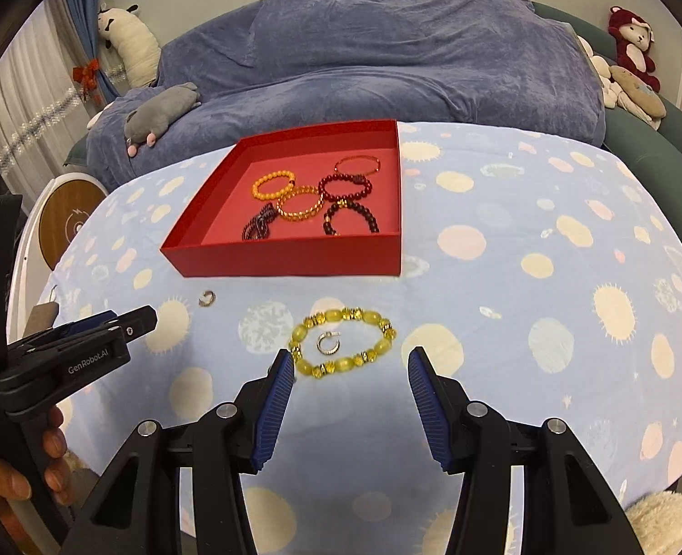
Query: Could you estimate how far the spot at pixel 348,501 is from the camera?
Result: It's roughly 13.7 centimeters from the lens.
Query: Could you estimate how far the spot at pixel 475,254 is from the camera?
Result: It's roughly 24.0 centimeters from the lens.
Query: Could you estimate how far the spot at pixel 379,47 is from the camera?
Result: It's roughly 88.8 centimeters from the lens.
Query: Could you estimate how far the spot at pixel 427,232 is from the camera?
Result: It's roughly 26.7 centimeters from the lens.
